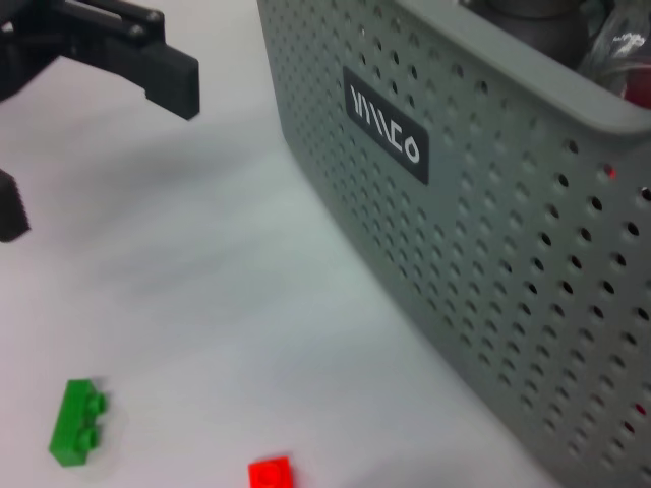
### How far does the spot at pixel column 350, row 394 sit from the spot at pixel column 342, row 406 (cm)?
0.6 centimeters

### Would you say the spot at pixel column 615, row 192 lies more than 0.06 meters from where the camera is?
yes

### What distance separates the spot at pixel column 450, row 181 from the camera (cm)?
19.7 centimeters

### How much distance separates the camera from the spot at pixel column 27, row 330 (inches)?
12.0 inches

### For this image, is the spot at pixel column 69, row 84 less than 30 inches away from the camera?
yes

